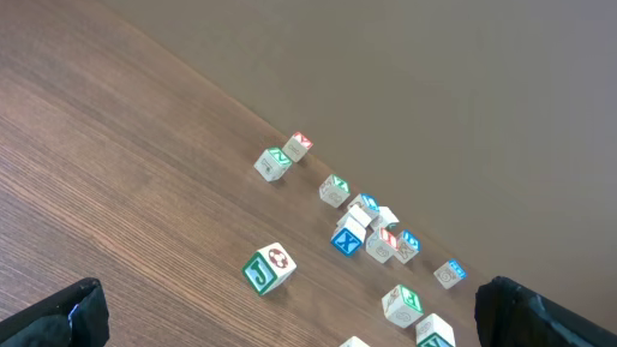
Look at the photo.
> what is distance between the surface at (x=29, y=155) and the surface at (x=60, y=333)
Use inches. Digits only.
10.8
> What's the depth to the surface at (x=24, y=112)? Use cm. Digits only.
31.9
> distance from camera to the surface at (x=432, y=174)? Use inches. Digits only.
25.2
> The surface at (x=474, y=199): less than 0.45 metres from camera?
no
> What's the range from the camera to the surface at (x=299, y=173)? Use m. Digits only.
0.559
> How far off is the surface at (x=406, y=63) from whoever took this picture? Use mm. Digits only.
560
